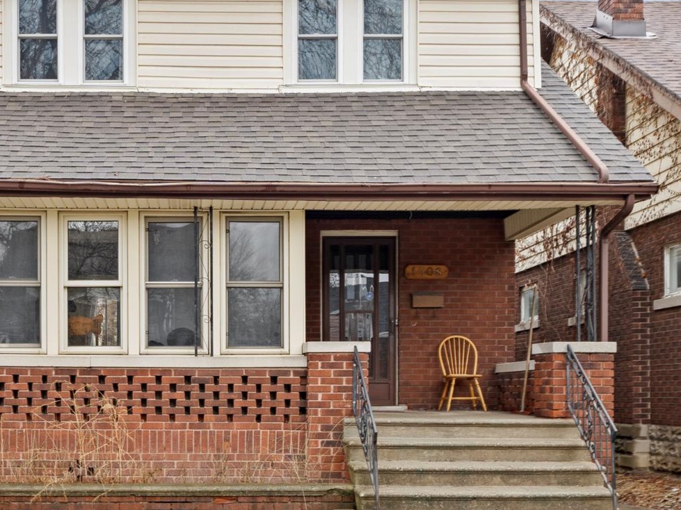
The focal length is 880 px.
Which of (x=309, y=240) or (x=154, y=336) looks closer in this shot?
(x=154, y=336)

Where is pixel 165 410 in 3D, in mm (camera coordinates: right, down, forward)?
(-1775, 1578, 8769)

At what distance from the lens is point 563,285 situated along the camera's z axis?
49.2ft

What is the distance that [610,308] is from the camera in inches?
565

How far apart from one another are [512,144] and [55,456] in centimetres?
589

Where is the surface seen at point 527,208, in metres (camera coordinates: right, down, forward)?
(2.00, -0.50, 10.10)

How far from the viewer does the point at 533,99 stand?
11.2 m

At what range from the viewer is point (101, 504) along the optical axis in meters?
7.79

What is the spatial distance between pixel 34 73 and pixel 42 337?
11.9 ft

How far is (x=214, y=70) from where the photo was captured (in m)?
10.9

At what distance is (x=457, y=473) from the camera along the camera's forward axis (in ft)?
27.5

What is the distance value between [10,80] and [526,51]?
6362 mm

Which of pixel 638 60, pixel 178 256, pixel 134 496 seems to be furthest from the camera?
pixel 638 60

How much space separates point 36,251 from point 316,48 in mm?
4423

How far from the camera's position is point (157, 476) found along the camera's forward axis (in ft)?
27.9

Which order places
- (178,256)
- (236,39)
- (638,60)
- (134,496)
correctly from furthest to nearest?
1. (638,60)
2. (236,39)
3. (178,256)
4. (134,496)

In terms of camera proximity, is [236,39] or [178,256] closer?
[178,256]

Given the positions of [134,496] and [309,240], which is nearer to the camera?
[134,496]

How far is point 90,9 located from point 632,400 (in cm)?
930

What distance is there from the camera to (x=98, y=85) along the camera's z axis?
10.6 m

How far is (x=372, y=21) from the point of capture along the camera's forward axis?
11.3 meters

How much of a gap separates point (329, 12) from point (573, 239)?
18.9 ft

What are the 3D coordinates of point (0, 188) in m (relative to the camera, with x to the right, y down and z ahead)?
(-3.36, -0.67, 8.39)
